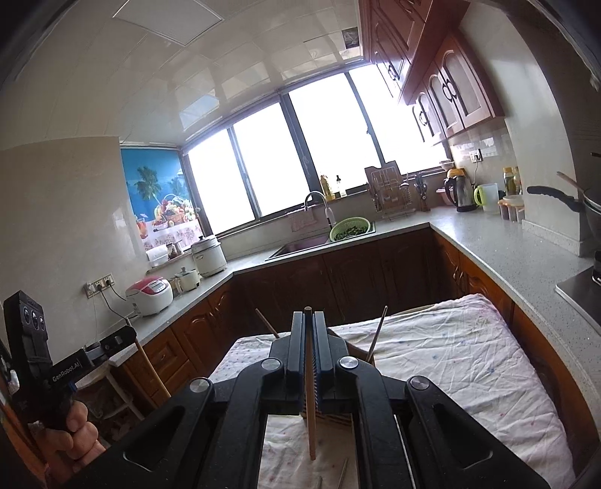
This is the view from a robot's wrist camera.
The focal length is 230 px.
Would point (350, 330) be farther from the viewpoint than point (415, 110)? No
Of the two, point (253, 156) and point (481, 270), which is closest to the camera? Point (481, 270)
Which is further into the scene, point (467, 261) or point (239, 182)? Point (239, 182)
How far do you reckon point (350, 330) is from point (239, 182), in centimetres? 214.1 cm
